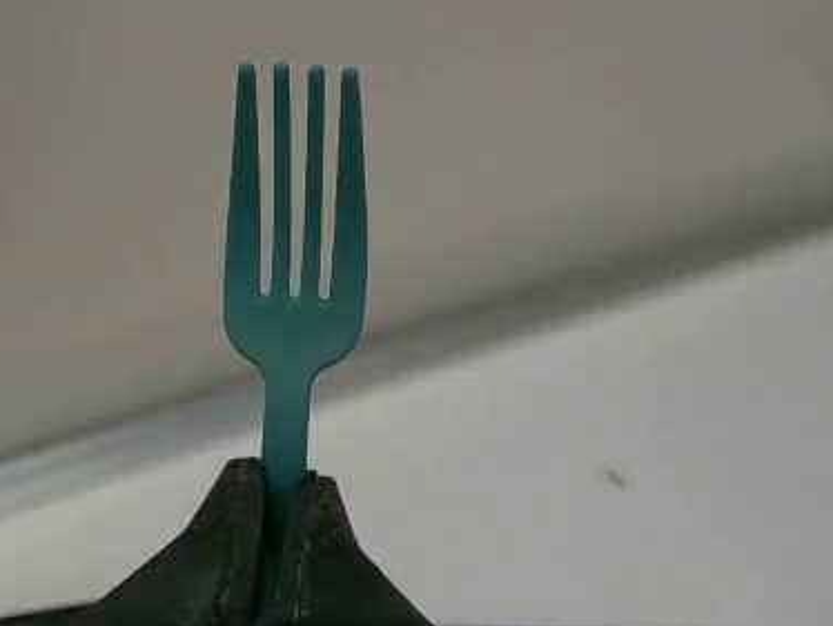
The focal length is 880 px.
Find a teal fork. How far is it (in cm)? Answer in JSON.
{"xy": [290, 335], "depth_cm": 14.6}
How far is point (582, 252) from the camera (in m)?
0.763
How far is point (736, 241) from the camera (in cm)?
82.8
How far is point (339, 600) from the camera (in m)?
0.089
